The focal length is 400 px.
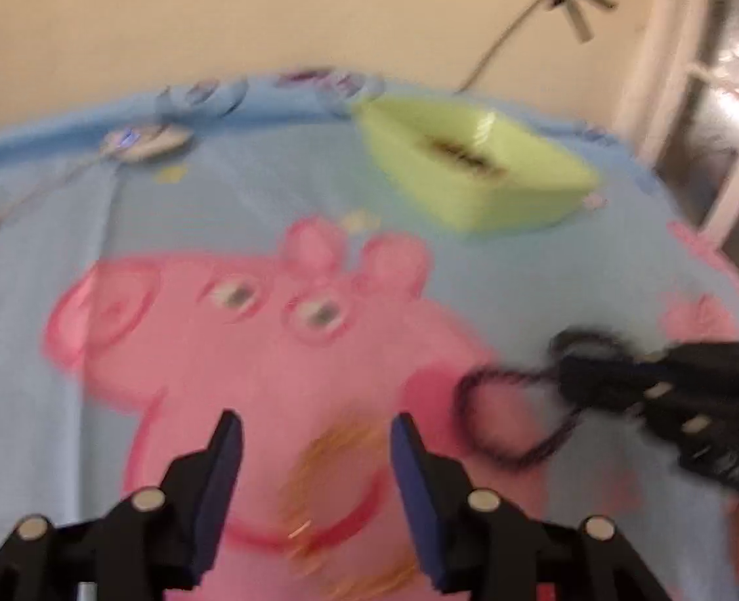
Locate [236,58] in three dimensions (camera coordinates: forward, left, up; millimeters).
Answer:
(355, 129, 258)

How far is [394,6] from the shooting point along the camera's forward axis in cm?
37.5

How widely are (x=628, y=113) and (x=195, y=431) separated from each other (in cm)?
82.6

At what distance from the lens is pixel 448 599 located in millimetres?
115

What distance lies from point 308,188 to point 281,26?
0.717ft

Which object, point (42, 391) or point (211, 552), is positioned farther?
point (42, 391)

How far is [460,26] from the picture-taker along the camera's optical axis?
0.42m

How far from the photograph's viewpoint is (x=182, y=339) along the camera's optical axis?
0.17m

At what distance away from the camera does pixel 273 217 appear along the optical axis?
257mm

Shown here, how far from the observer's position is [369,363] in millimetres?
186

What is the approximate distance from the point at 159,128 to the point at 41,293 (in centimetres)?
21.9

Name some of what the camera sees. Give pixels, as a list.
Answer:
- gold bracelet (342,505)

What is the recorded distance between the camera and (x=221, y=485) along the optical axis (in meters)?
0.08

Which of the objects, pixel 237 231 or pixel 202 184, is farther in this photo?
pixel 202 184

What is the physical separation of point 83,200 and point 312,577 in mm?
293

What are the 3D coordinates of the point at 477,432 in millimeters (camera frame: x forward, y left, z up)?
(169, -49, -57)

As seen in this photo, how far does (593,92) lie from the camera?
557 millimetres

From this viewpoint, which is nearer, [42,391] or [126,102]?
[42,391]
